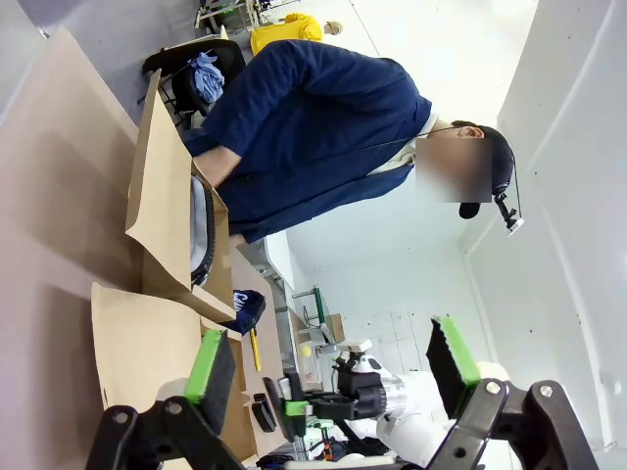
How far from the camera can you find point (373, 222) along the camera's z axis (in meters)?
3.778

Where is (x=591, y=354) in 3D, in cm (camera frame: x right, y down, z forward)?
(208.4, 86.1, 197.7)

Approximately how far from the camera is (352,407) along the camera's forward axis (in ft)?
1.822

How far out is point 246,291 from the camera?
3.024 feet

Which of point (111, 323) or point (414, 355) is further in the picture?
point (414, 355)

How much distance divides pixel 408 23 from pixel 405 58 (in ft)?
1.196

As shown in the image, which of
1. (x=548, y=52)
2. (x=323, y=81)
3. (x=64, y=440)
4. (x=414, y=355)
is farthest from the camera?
(x=414, y=355)

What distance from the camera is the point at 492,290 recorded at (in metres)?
3.653

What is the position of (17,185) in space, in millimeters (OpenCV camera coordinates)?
(-298, -55, 266)

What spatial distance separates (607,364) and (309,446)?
2.175 m

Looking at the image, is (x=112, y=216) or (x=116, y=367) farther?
(x=112, y=216)

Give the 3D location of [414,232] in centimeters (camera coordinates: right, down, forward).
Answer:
(114.5, -8.6, 389.5)

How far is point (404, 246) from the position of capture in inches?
160.24

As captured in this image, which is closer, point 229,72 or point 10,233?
point 10,233

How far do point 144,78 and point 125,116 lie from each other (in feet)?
6.589

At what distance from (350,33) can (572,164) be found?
231.7 centimetres

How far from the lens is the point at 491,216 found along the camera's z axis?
354.2cm

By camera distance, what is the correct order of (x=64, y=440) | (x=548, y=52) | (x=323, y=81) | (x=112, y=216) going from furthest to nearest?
(x=548, y=52)
(x=323, y=81)
(x=112, y=216)
(x=64, y=440)

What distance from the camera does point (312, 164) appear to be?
868mm

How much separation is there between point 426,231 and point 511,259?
1.044m

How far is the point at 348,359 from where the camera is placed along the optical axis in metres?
0.637

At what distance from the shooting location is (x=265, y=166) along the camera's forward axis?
0.863 meters

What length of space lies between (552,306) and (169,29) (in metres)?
4.110
